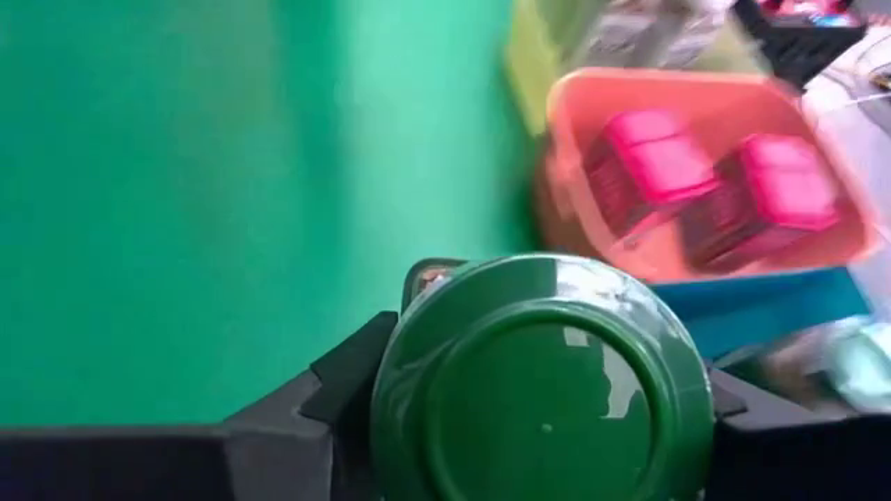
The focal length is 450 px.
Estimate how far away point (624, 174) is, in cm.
27.6
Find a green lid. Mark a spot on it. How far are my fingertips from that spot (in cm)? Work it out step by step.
Where the fingertips would meet: at (496, 329), depth ≈ 10.9 cm
Green lid: at (543, 387), depth ≈ 5.7 cm
Ahead = object depth − fingertip depth = 5.7 − 10.9 = -5.2 cm
Right of the fingertips ≈ 0.1 cm
Down from the fingertips ≈ -0.1 cm
Straight-line distance = √(ahead² + right² + down²) = √((-5.2)² + 0.1² + (-0.1)²) = 5.2 cm
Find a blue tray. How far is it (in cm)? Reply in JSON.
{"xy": [738, 312], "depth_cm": 32.2}
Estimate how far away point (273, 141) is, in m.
0.315
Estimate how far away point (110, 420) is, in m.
0.223
